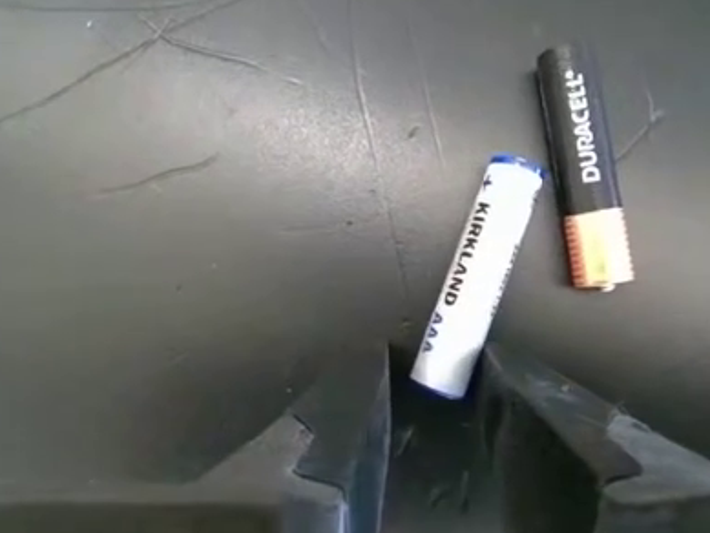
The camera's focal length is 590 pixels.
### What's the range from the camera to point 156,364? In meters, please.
0.115 m, roughly.

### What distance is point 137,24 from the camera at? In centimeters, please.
Around 11.8 cm.

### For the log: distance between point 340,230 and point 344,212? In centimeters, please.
0.4 cm

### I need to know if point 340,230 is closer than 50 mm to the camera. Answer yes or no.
No

